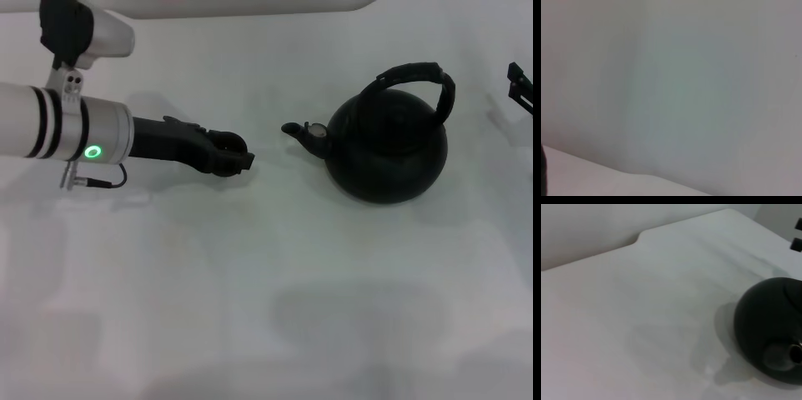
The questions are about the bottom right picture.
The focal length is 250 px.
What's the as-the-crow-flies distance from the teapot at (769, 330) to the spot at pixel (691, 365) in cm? 8.8 centimetres
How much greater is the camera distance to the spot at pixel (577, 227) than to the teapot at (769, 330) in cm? 7.4 centimetres
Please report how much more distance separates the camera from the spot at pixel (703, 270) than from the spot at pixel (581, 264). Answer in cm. 8.2 centimetres
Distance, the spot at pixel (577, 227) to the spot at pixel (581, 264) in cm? 4.7 centimetres
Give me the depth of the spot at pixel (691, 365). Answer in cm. 27.1 centimetres
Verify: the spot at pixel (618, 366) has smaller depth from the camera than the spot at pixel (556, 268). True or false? true
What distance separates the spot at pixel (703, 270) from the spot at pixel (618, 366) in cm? 23.9 centimetres
